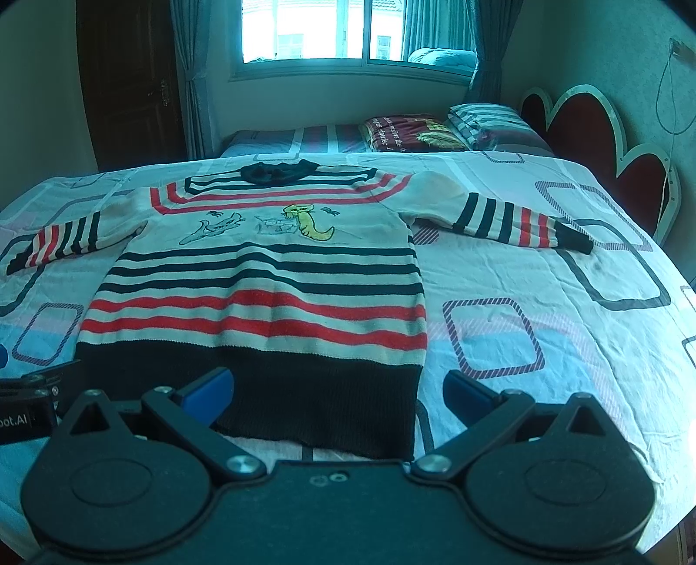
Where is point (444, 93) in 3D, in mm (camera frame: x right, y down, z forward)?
(659, -1368, 1772)

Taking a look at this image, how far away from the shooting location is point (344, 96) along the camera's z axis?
5.835ft

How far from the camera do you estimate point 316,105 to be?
5.903 feet

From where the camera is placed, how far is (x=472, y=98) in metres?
1.724

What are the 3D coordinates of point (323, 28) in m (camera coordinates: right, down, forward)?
(-0.145, -1.742, 1.534)

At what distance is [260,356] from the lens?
12.65 inches

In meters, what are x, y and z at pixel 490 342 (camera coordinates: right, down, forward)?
(0.163, 0.051, 0.338)

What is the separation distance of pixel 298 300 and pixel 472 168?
1.853ft

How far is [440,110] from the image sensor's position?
1.854 meters

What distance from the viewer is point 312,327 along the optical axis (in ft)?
1.125

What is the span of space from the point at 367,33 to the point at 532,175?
1.656 meters

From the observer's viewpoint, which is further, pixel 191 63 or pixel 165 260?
pixel 191 63

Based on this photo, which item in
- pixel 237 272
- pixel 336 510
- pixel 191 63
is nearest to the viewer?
pixel 336 510

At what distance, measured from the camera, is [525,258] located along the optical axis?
0.450m

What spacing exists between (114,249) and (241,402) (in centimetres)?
40.0

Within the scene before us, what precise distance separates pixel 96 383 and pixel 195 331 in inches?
5.42

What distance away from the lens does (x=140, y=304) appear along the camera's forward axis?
1.175 feet

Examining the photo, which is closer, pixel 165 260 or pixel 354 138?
pixel 165 260

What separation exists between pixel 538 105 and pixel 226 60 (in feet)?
6.499

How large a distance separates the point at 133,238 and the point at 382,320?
0.434m

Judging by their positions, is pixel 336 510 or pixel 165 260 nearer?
pixel 336 510

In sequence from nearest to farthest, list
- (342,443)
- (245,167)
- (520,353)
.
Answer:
(342,443) < (520,353) < (245,167)

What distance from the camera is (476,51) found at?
149.8 cm
